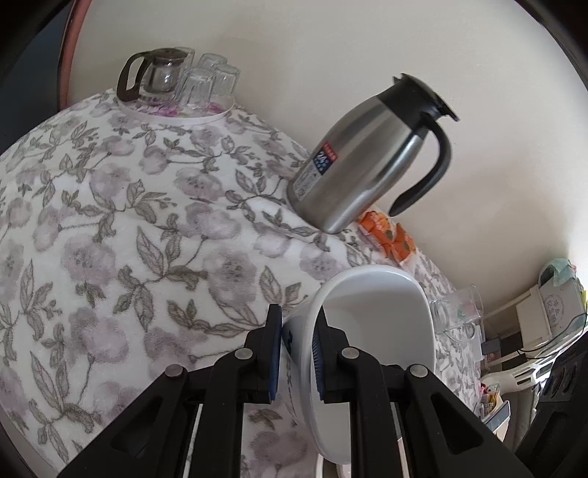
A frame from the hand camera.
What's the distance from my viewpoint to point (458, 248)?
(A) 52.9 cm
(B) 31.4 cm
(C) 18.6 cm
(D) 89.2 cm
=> A
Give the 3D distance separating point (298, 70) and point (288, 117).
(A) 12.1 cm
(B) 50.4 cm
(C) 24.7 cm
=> A
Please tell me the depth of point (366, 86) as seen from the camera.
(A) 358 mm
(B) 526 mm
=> A
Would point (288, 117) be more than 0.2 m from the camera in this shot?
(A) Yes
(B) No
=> A
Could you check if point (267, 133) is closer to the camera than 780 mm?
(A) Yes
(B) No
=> A
